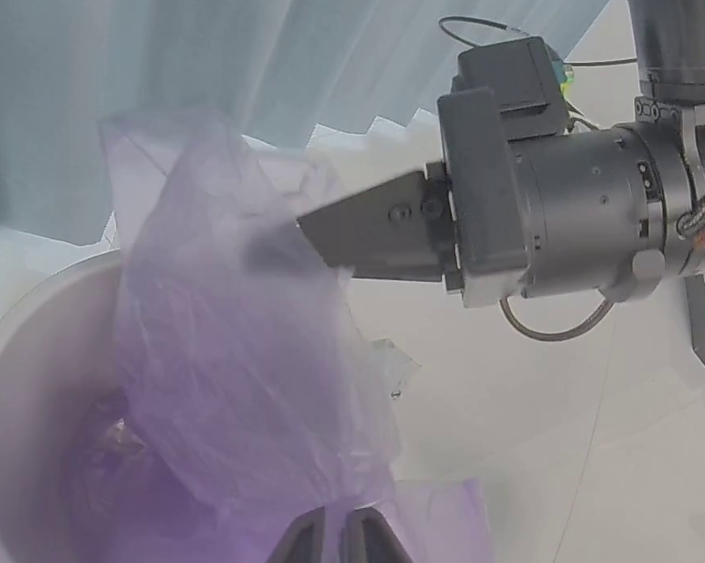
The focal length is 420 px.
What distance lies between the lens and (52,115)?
11.54 inches

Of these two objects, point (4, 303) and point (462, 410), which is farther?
point (462, 410)

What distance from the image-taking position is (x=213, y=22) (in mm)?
379

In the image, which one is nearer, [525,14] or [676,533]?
[676,533]

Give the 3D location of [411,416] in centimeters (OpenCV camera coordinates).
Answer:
(7.8, 17.6, 53.2)

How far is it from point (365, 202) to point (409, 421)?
1.431 ft

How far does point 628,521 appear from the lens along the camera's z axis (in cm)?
59.5

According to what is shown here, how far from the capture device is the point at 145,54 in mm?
390

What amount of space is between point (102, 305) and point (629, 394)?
3.182 ft

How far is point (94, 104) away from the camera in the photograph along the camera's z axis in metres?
0.30

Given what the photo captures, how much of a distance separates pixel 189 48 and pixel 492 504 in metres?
0.66

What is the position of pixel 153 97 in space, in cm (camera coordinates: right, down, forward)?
(-23.0, -21.7, 43.5)

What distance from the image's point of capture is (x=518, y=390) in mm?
649

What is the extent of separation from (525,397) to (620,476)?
0.859 feet

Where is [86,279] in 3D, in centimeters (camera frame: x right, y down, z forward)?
(-15.3, -0.2, 21.5)

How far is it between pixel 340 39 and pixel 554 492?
2.403 feet

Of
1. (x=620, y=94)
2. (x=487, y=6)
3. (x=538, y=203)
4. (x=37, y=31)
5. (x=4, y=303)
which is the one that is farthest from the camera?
(x=620, y=94)

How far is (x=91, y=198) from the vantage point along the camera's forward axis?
0.38 m

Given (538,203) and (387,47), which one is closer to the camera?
(538,203)

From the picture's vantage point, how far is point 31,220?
0.39m

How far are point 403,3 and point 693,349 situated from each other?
129.0 centimetres

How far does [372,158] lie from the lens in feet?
2.79

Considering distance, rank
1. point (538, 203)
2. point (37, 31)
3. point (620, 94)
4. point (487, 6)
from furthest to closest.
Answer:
point (620, 94), point (487, 6), point (37, 31), point (538, 203)
